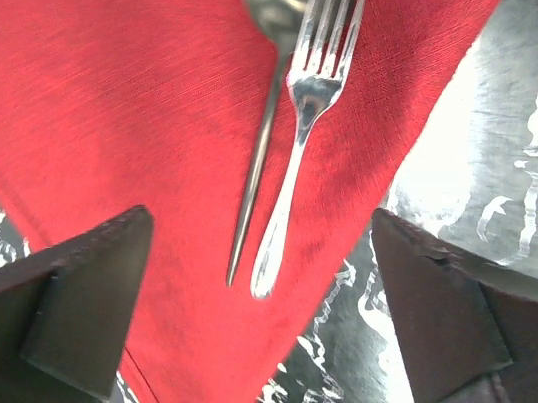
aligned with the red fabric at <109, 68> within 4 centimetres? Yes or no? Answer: No.
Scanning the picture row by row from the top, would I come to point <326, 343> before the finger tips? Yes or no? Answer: No.
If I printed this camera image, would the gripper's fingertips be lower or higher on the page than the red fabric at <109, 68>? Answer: Lower.
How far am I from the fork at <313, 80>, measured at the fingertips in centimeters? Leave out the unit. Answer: 7.6
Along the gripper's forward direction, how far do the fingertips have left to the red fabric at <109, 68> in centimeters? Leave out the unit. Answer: 9.9
